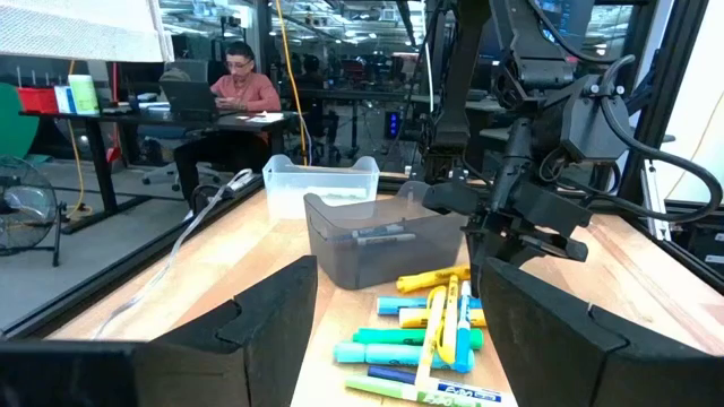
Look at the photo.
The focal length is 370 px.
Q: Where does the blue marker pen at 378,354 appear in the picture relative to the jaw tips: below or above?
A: The blue marker pen at 378,354 appears below the jaw tips in the picture.
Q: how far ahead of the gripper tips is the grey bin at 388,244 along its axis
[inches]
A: It's 11.3 inches.
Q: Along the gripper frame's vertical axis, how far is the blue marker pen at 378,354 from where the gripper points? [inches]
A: Go 6.7 inches down.
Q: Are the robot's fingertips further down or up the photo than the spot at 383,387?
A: In the photo, the robot's fingertips appear further up.
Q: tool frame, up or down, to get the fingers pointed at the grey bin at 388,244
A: It's down.
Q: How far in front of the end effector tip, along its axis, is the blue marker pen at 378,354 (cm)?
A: 15.5 centimetres along the approach axis.
